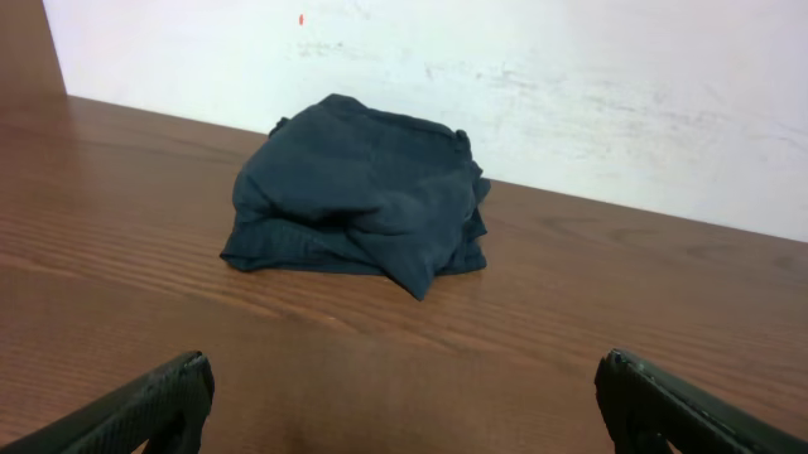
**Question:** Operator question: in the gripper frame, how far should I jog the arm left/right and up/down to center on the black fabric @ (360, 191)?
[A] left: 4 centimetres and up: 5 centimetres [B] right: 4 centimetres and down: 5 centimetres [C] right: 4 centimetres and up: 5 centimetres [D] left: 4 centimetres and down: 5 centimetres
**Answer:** [D]

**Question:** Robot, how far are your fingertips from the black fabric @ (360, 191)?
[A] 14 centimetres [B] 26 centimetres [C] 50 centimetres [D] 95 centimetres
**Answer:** [B]

